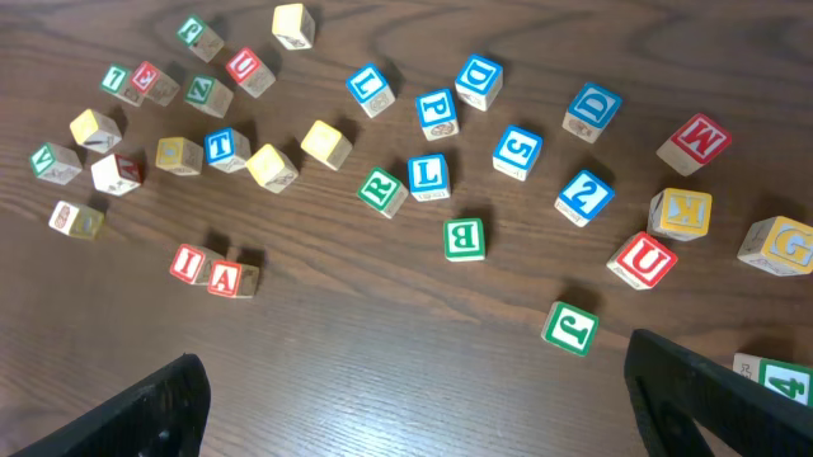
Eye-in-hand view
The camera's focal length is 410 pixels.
<question>If a tool sweeps the block at 778,245 leftward in the camera image, does the block at 778,245 get closer to the cube at 593,107?</question>
<answer>yes</answer>
<question>If the image were wrongly displayed as its mirror image, which way would one look from the cube at 593,107 to find the block at 778,245, right or left?</question>
<answer>left</answer>
